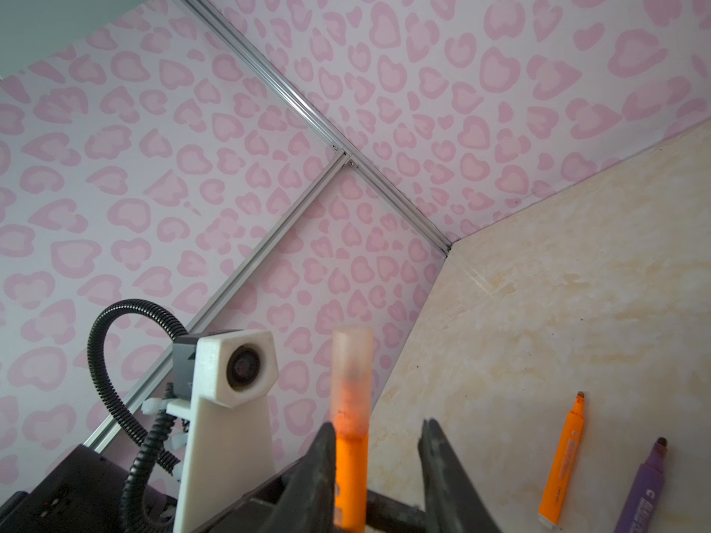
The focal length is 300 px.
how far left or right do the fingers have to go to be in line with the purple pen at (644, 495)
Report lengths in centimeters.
About 20.5 cm to the right.
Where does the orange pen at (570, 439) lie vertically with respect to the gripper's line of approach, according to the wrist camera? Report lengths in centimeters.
Approximately 18.3 cm down.
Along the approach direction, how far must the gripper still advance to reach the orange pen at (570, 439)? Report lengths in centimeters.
That'd be 12.6 cm.
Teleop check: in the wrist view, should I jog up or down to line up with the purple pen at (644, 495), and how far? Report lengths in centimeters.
Looks like 15.8 cm down.
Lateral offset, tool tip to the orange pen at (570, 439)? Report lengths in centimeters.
19.1 cm to the right, more or less.
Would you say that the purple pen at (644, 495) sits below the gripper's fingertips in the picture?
Yes.
